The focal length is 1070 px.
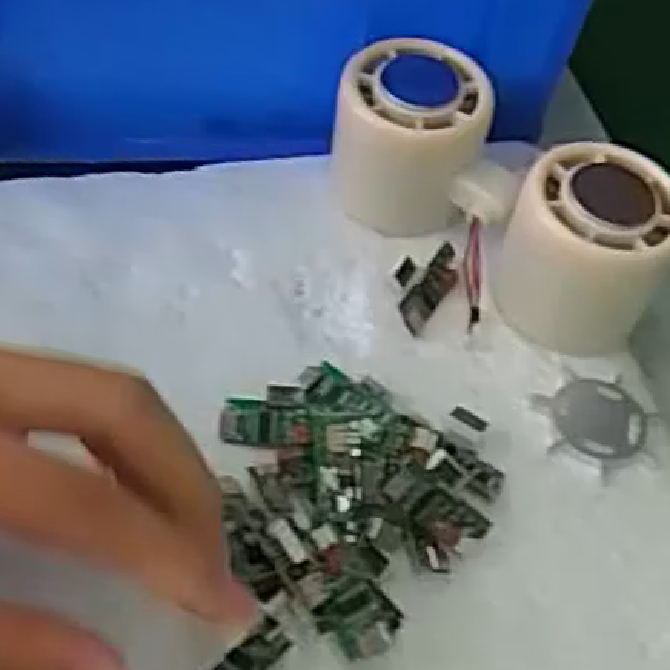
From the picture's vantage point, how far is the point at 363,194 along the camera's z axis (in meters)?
0.407

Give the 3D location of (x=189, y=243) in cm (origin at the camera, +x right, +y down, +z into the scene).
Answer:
(-5.5, -3.5, 40.3)

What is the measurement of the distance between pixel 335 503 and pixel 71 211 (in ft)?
0.539

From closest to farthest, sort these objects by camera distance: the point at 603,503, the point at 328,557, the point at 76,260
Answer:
the point at 328,557 → the point at 603,503 → the point at 76,260

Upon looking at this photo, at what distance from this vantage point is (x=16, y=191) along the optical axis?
0.410 metres

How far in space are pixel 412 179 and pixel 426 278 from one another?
3.8cm

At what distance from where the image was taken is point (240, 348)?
0.393 m

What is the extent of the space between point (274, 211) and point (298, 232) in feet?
0.047

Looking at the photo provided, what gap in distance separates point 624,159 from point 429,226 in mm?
80

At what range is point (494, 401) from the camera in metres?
0.369

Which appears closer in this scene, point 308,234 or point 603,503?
point 603,503

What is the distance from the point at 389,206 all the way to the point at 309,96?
0.104 m

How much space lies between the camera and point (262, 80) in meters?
0.481

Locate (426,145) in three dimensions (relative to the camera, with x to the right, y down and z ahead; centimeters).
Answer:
(3.3, -6.8, 38.1)

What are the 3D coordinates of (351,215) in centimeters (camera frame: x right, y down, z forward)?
(0.6, -4.7, 41.6)

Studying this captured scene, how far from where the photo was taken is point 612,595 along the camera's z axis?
1.111ft

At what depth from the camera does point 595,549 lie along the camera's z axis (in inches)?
13.67

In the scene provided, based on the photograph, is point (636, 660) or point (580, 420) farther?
point (580, 420)

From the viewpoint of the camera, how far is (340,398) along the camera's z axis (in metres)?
0.357

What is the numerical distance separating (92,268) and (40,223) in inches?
1.17

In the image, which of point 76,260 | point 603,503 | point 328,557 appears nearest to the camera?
point 328,557

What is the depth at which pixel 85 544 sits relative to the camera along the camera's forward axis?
9.65 inches

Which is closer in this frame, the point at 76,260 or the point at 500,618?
the point at 500,618
